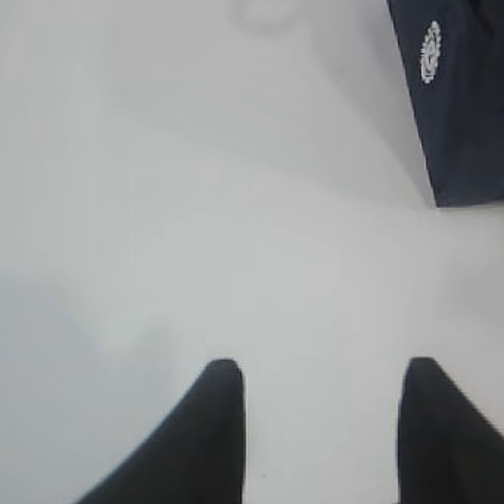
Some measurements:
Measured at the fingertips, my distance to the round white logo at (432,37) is 13 in.
